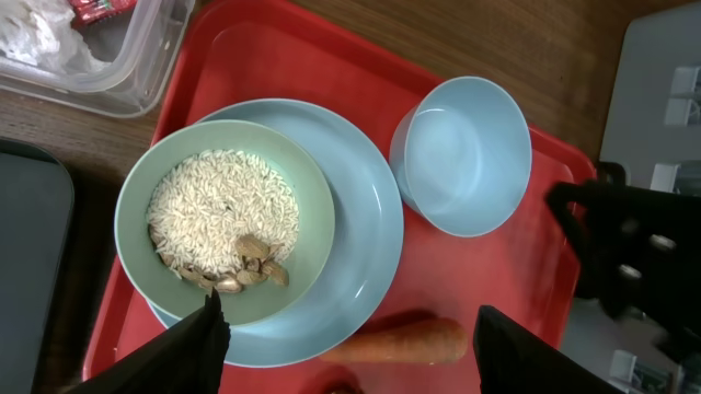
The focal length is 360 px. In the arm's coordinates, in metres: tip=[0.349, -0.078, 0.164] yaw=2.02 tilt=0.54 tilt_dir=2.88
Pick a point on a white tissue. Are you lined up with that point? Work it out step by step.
White tissue: at (42, 43)
Where the gripper would land: (265, 236)
Gap right in the picture ~ -0.113 m
Gap up in the picture ~ 0.108 m
Picture right, in the arm's axes = (cos(yaw), sin(yaw)) = (cos(2.02), sin(2.02)) = (-0.434, 0.901)
Picture up, in the arm's axes = (-sin(yaw), cos(yaw)) = (-0.901, -0.434)
Move = gap right * picture right + gap up * picture up = -0.113 * (-0.434, 0.901) + 0.108 * (-0.901, -0.434) = (-0.048, -0.149) m
Target = tip + move = (0.349, -0.078) + (-0.048, -0.149) = (0.301, -0.227) m
Length of the move = sqrt((-0.048)**2 + (-0.149)**2) = 0.157 m
Lined up (within 0.02 m)? 0.157 >= 0.02, so no
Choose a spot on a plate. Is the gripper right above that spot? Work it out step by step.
Plate: at (286, 339)
Where the gripper would land: (265, 236)
Gap right in the picture ~ 0.017 m
Gap up in the picture ~ -0.080 m
Picture right, in the arm's axes = (cos(yaw), sin(yaw)) = (cos(2.02), sin(2.02)) = (-0.434, 0.901)
Picture up, in the arm's axes = (-sin(yaw), cos(yaw)) = (-0.901, -0.434)
Move = gap right * picture right + gap up * picture up = 0.017 * (-0.434, 0.901) + (-0.080) * (-0.901, -0.434) = (0.065, 0.050) m
Target = tip + move = (0.349, -0.078) + (0.065, 0.050) = (0.414, -0.028) m
Length of the move = sqrt(0.065**2 + 0.050**2) = 0.082 m
Lined up (within 0.02 m)? 0.082 >= 0.02, so no
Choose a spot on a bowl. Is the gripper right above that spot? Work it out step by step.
Bowl: at (461, 152)
Where the gripper would land: (265, 236)
Gap right in the picture ~ 0.174 m
Gap up in the picture ~ 0.062 m
Picture right, in the arm's axes = (cos(yaw), sin(yaw)) = (cos(2.02), sin(2.02)) = (-0.434, 0.901)
Picture up, in the arm's axes = (-sin(yaw), cos(yaw)) = (-0.901, -0.434)
Move = gap right * picture right + gap up * picture up = 0.174 * (-0.434, 0.901) + 0.062 * (-0.901, -0.434) = (-0.131, 0.130) m
Target = tip + move = (0.349, -0.078) + (-0.131, 0.130) = (0.218, 0.052) m
Length of the move = sqrt((-0.131)**2 + 0.130**2) = 0.185 m
Lined up (within 0.02 m)? 0.185 >= 0.02, so no
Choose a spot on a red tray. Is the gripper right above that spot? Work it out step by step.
Red tray: at (264, 50)
Where the gripper would land: (265, 236)
Gap right in the picture ~ 0.003 m
Gap up in the picture ~ 0.128 m
Picture right, in the arm's axes = (cos(yaw), sin(yaw)) = (cos(2.02), sin(2.02)) = (-0.434, 0.901)
Picture up, in the arm's axes = (-sin(yaw), cos(yaw)) = (-0.901, -0.434)
Move = gap right * picture right + gap up * picture up = 0.003 * (-0.434, 0.901) + 0.128 * (-0.901, -0.434) = (-0.117, -0.053) m
Target = tip + move = (0.349, -0.078) + (-0.117, -0.053) = (0.232, -0.131) m
Length of the move = sqrt((-0.117)**2 + (-0.053)**2) = 0.128 m
Lined up (within 0.02 m)? 0.128 >= 0.02, so no
